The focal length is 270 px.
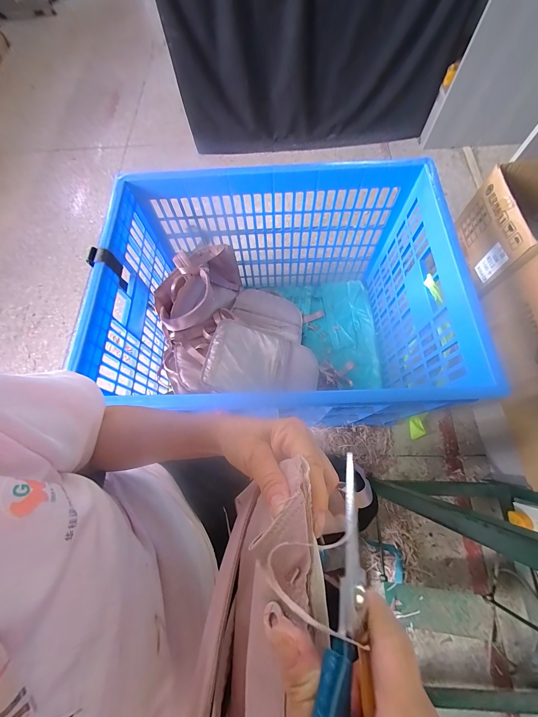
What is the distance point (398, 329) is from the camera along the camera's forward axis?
89.1 cm

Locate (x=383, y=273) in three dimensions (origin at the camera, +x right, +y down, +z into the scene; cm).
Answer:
(41.5, -30.7, 97.4)

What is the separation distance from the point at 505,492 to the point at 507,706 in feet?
1.536

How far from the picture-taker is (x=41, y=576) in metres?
0.165

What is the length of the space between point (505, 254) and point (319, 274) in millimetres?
583

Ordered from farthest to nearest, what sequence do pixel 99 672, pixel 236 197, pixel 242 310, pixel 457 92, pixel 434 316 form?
pixel 457 92 → pixel 242 310 → pixel 236 197 → pixel 434 316 → pixel 99 672

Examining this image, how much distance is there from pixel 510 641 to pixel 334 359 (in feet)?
3.005

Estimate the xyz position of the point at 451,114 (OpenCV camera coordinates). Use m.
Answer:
(0.905, -1.212, 1.335)

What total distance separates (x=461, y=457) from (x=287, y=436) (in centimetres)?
97.1

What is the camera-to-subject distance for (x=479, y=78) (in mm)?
1202

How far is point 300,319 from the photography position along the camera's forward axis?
1.070 meters

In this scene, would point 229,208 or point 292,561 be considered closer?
point 292,561

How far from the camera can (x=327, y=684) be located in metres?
0.115

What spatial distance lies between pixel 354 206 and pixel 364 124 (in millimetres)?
1083

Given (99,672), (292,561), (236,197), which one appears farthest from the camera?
(236,197)

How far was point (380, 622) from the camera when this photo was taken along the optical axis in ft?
0.437

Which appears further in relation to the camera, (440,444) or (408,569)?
(440,444)

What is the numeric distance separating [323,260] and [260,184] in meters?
0.381

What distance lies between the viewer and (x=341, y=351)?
1.039m

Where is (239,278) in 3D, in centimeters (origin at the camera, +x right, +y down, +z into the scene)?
(-11.7, -31.6, 105.9)

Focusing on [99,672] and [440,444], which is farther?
[440,444]

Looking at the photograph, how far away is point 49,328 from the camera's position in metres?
1.187

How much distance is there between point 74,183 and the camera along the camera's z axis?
5.437 feet
